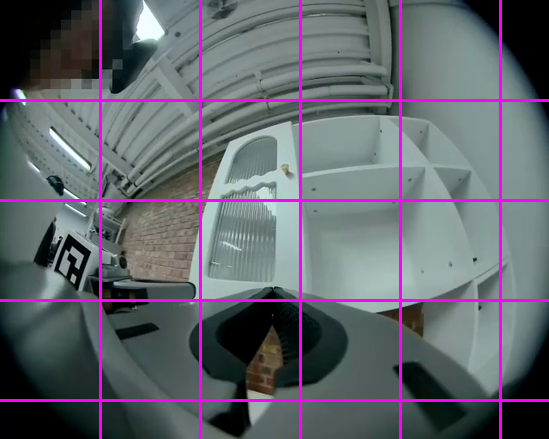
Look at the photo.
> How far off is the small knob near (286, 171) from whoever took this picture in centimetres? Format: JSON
{"answer_cm": 32.5}
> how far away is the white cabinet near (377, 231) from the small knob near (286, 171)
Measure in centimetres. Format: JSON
{"answer_cm": 41.1}
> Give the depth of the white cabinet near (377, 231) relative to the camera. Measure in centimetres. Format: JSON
{"answer_cm": 41.8}
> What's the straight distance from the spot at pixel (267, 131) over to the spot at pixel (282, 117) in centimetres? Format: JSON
{"answer_cm": 67.4}
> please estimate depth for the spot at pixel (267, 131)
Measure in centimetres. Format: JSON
{"answer_cm": 48.3}
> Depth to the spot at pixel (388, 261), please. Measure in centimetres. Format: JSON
{"answer_cm": 36.3}
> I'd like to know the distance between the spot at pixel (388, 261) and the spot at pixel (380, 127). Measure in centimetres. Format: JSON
{"answer_cm": 56.3}
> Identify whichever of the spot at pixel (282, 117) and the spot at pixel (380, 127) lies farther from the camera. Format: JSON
{"answer": "spot at pixel (282, 117)"}
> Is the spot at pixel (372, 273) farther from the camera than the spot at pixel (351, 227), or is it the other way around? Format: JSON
{"answer": "spot at pixel (351, 227)"}
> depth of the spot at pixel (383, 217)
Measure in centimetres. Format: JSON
{"answer_cm": 43.0}
